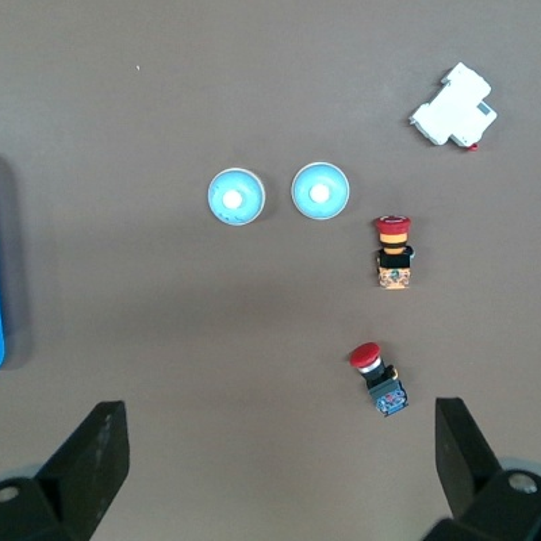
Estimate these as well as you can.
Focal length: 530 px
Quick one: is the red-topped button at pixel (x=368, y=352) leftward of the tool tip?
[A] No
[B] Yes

A

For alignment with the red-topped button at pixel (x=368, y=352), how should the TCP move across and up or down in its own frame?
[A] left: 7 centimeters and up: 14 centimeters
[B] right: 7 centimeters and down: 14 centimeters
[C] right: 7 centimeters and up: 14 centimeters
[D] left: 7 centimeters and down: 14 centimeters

B

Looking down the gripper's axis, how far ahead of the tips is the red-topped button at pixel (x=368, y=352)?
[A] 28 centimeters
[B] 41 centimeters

B

